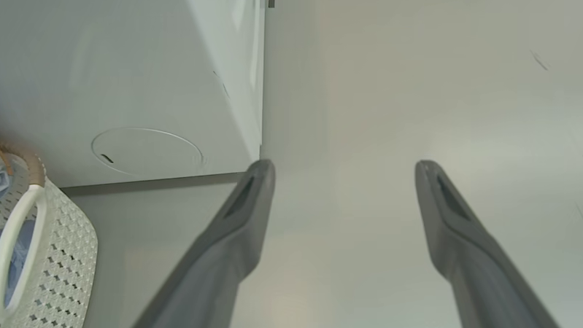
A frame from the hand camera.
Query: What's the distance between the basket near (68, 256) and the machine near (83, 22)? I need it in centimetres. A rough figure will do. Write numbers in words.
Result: twenty-three centimetres
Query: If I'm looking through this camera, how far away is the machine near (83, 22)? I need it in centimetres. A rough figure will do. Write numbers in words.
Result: twenty-seven centimetres
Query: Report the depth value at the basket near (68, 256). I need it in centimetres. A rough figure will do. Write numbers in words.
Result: thirty-seven centimetres
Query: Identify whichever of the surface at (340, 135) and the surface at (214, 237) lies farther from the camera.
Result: the surface at (340, 135)
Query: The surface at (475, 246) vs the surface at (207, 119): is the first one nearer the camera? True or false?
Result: true
